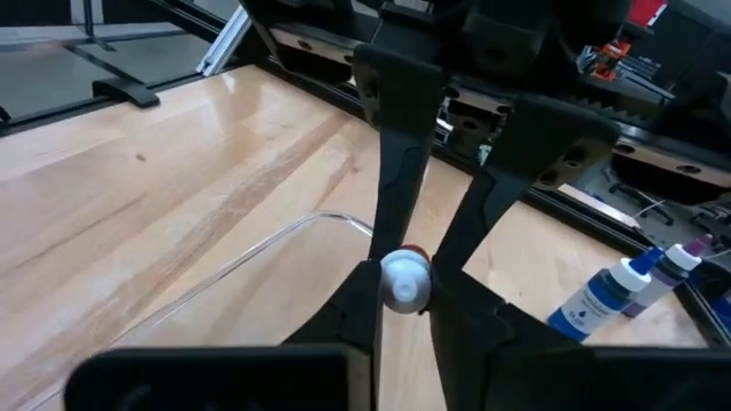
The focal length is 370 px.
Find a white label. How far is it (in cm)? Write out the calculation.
Location: (585, 309)
Edge pixels: (574, 325), (599, 300)
Size in pixels = √((599 − 574)² + (325 − 300)²) = 35 px
True size ≈ 3.1 cm
Depth = focal length × true size / size in pixels = 370 × 3.1 / 35 = 32.8 cm
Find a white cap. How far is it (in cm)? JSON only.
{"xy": [681, 257], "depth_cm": 36.8}
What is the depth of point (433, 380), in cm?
25.1
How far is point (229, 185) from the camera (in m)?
0.327
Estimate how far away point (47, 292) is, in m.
0.200
